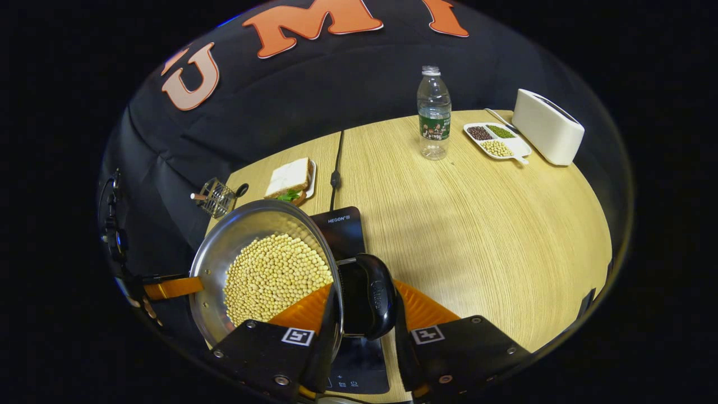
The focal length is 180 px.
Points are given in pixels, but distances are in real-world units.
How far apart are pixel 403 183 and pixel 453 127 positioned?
0.273 metres

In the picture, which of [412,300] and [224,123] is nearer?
[412,300]

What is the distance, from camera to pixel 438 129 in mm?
279

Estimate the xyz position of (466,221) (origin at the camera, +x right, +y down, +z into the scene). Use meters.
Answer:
(0.177, 0.028, 0.257)

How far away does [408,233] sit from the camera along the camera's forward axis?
0.903 ft

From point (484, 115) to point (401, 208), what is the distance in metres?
0.501

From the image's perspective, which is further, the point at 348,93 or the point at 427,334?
the point at 348,93

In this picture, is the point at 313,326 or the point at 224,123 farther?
the point at 224,123

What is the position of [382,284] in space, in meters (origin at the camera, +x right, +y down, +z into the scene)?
(0.017, 0.063, 0.117)

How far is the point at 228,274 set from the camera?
207 mm

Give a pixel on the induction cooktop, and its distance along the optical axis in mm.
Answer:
(345,227), 248 mm

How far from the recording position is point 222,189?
40.4 cm

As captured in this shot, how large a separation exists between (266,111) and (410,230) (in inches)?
22.48

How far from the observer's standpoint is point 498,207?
0.250m

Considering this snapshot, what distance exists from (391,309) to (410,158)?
347mm

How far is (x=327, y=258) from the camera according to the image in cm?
13.6

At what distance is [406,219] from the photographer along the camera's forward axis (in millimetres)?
291

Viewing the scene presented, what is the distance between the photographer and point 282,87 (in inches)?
15.08
